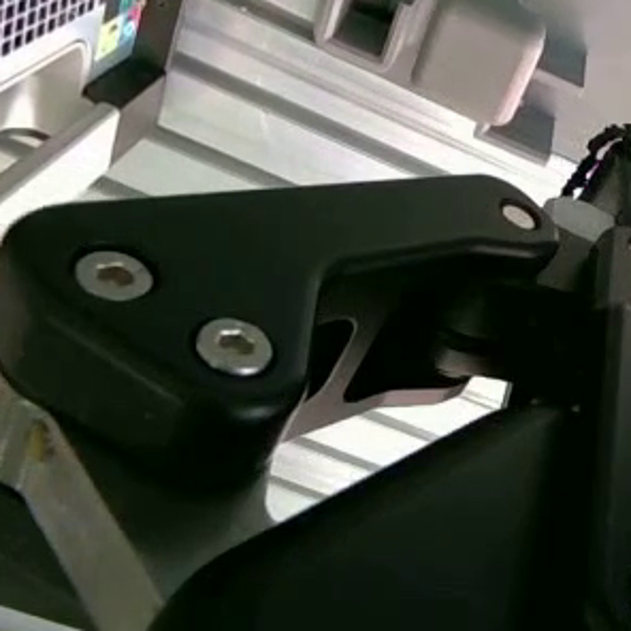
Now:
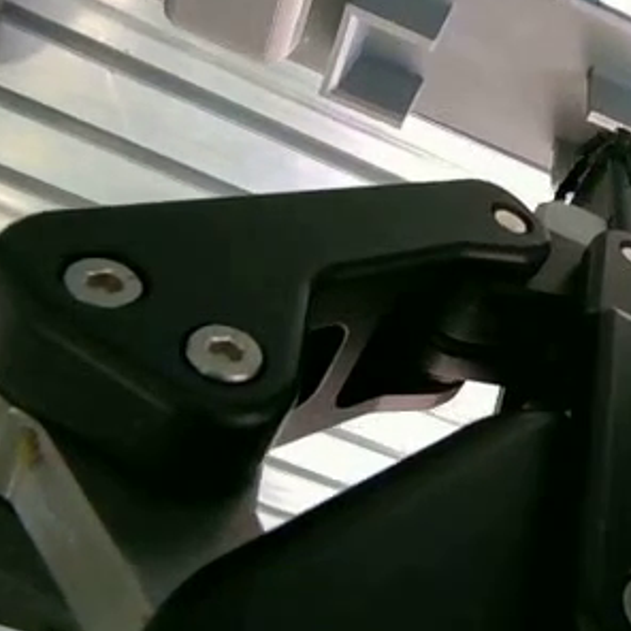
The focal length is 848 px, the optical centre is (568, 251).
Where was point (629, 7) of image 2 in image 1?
out of view
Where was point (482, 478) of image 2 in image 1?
on the gripper
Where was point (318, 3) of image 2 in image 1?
hidden
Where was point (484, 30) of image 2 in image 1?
[615, 75]
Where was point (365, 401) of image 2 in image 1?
on the gripper
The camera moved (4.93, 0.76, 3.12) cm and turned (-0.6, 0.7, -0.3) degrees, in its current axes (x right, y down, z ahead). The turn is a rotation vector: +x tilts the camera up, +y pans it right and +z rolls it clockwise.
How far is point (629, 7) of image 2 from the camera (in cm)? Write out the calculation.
Match in image 1: out of view, so can't triangulate
Estimated depth ≈ 31.5 cm
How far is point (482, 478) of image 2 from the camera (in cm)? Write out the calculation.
Match in image 1: it moves with the camera, so can't triangulate
Estimated depth ≈ 8.0 cm
